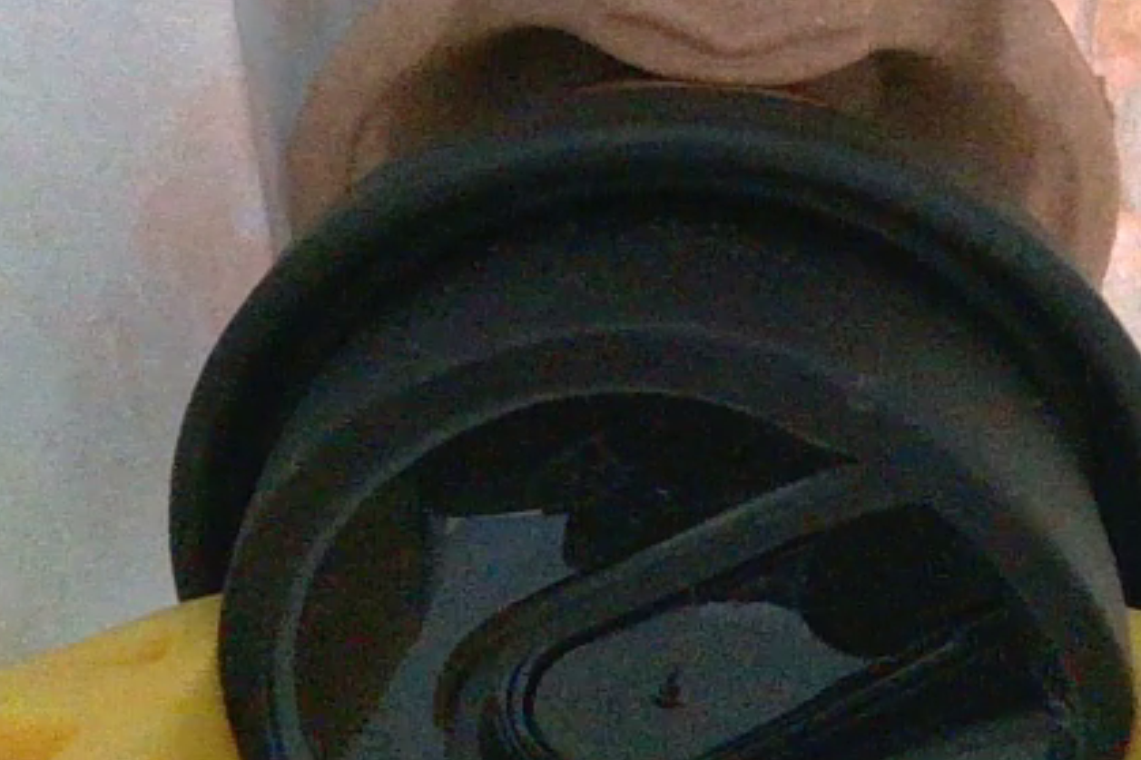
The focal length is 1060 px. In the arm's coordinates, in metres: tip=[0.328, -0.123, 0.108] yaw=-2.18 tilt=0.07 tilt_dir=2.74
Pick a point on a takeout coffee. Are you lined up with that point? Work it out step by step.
Takeout coffee: at (679, 546)
Going straight down, the gripper lands at: (665, 660)
Gap right in the image ≈ 0.001 m
Gap up in the image ≈ 0.024 m
Image right, in the arm's axes = (cos(yaw), sin(yaw)) = (cos(-2.18), sin(-2.18)) = (-0.572, -0.820)
Image up, in the arm's axes = (-sin(yaw), cos(yaw)) = (0.820, -0.572)
Move = gap right × image right + gap up × image up = 0.001 × (-0.572, -0.820) + 0.024 × (0.820, -0.572) = (0.019, -0.015) m
Target = tip + move = (0.328, -0.123) + (0.019, -0.015) = (0.347, -0.138) m
Length of the move = √(0.019² + (-0.015)²) = 0.024 m
Lined up (within 0.02 m)? 0.024 ≥ 0.02, so no
